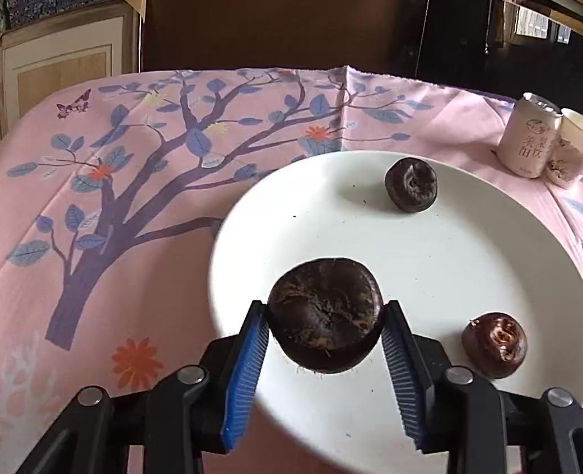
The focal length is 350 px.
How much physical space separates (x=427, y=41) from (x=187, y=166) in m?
0.916

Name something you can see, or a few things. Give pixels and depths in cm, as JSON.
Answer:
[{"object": "dark brown fruit", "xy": [326, 314], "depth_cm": 11.2}, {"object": "white plate", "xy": [441, 261], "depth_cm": 23.4}]

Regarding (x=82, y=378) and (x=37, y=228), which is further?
(x=37, y=228)

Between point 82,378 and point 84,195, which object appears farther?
point 84,195

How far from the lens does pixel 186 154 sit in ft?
1.045

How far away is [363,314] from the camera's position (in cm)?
11.0

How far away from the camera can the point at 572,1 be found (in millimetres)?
736

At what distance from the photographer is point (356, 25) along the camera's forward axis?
90.0 centimetres

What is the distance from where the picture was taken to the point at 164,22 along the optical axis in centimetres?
86.5

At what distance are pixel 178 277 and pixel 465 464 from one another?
0.202m

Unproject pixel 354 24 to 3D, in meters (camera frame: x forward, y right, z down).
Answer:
(0.898, 0.179, -0.649)

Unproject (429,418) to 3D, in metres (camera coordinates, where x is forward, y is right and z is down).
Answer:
(0.067, 0.031, 0.043)

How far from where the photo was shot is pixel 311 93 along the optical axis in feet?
1.350

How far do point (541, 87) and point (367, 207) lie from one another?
1.173 m

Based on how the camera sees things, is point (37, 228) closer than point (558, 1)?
Yes

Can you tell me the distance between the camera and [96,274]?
216mm

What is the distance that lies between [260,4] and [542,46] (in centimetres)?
95.8

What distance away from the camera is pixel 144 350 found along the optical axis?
0.182 meters
